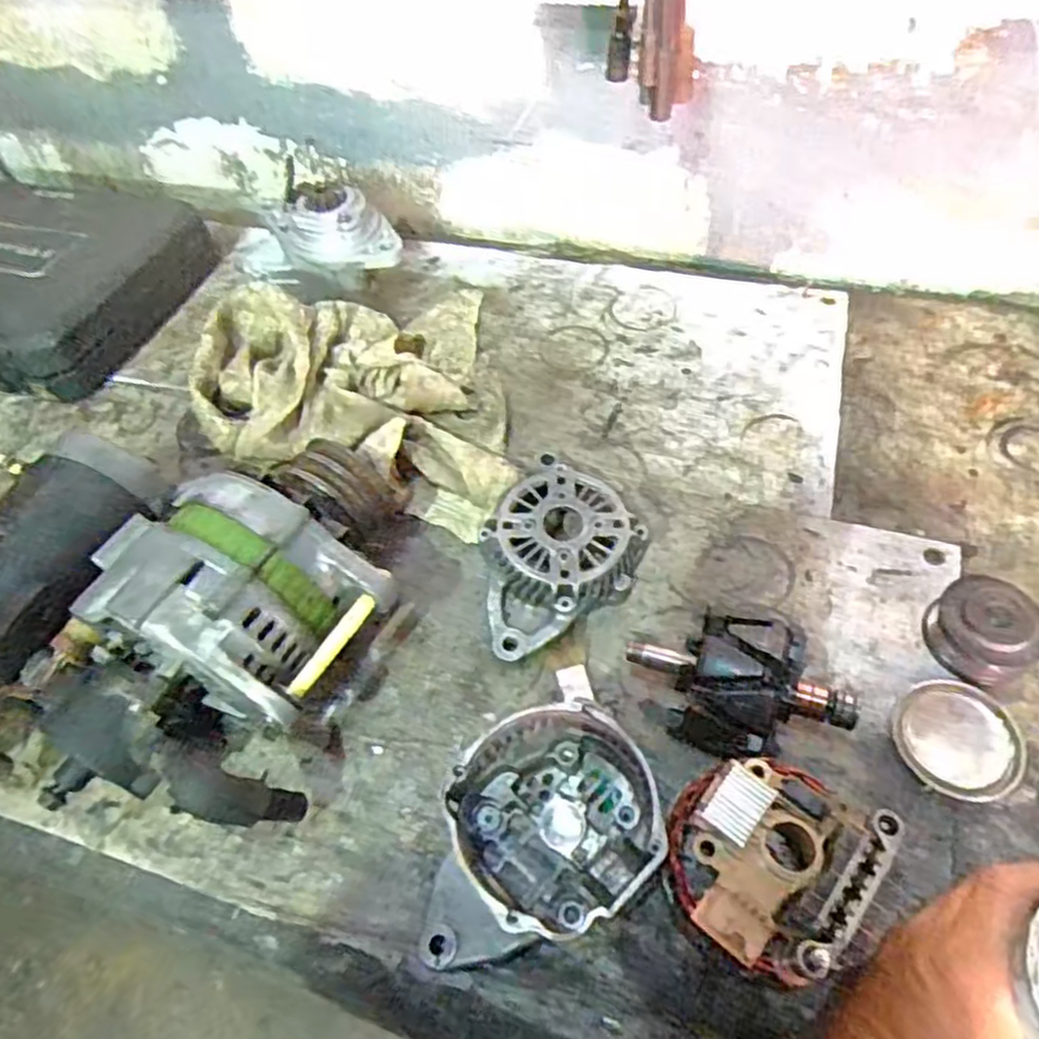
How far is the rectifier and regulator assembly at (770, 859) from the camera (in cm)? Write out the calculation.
Endpoints: (667, 822), (868, 909)
Physical size ≈ 11.3 cm
Size in pixels = sqrt((868 - 667)^2 + (909 - 822)^2) = 219 px
Focal length ≈ 740 px
Distance = focal length * physical size / size in pixels = 740 * 11.3 / 219 = 38.2 cm
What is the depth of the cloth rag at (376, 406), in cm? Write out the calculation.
Endpoints: (190, 410), (507, 410)
Physical size ≈ 29.0 cm
Size in pixels = 507 - 190 = 317 px
Distance = focal length * physical size / size in pixels = 740 * 29.0 / 317 = 67.7 cm
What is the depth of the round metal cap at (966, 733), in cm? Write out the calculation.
Endpoints: (893, 741), (1026, 741)
Physical size ≈ 8.7 cm
Size in pixels = 1026 - 893 = 133 px
Distance = focal length * physical size / size in pixels = 740 * 8.7 / 133 = 48.4 cm
